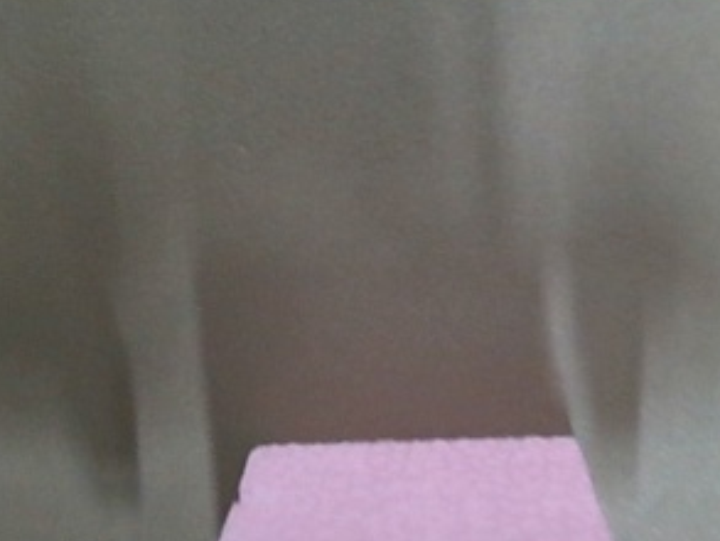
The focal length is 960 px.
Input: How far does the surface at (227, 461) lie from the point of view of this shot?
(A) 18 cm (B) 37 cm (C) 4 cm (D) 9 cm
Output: A
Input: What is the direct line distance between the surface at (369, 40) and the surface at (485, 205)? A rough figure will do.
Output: 3 cm
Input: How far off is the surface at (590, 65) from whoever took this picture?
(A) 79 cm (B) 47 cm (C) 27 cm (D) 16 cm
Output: D
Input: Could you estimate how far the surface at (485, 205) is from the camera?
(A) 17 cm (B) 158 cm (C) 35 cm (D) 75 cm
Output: A
